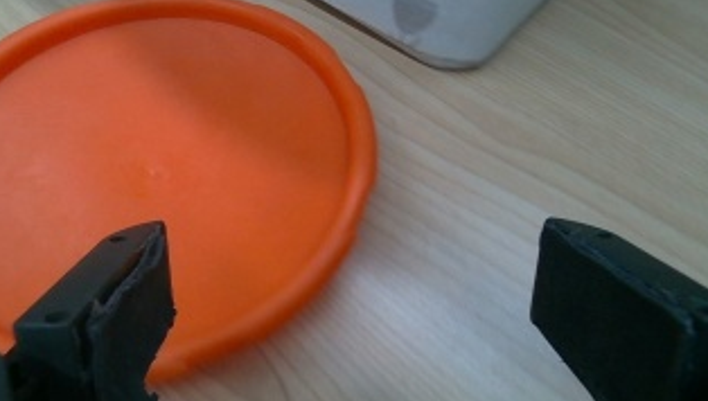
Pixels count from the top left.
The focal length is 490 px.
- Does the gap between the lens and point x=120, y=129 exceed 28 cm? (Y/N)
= N
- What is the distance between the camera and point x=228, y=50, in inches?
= 7.5
